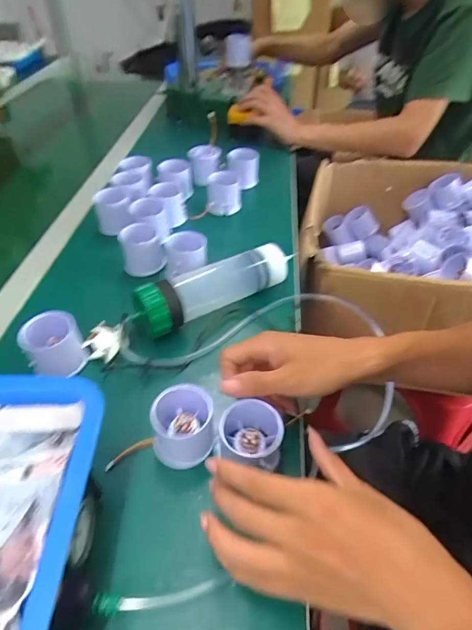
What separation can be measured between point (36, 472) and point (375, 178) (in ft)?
2.729

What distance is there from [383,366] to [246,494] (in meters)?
0.159

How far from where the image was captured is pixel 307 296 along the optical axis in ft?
1.700

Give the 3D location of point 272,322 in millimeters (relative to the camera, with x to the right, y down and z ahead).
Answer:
(44, 9, 487)

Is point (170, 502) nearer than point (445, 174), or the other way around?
point (170, 502)

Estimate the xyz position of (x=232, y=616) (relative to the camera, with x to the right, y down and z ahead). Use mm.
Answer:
(-3, 215, 283)

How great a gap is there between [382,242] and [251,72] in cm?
66.8

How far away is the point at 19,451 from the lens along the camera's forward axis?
0.275 meters

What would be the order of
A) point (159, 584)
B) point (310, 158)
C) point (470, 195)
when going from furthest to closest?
point (310, 158) > point (470, 195) > point (159, 584)

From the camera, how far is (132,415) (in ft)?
1.401

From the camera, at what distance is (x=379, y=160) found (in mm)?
831

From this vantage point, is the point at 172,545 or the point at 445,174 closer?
the point at 172,545

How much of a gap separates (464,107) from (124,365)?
35.35 inches

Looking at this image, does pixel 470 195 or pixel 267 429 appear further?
pixel 470 195

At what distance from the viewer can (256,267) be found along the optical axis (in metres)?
0.502

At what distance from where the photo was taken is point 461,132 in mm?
907

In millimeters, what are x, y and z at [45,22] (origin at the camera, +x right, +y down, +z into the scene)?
(-767, -1173, 1592)

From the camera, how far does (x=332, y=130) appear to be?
2.798ft

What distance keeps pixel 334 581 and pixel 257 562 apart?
49 millimetres

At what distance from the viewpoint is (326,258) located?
0.885m

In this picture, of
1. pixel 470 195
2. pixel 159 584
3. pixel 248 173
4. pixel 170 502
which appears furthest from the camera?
pixel 470 195

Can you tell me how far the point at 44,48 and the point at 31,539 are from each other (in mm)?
2271

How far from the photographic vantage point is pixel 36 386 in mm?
308
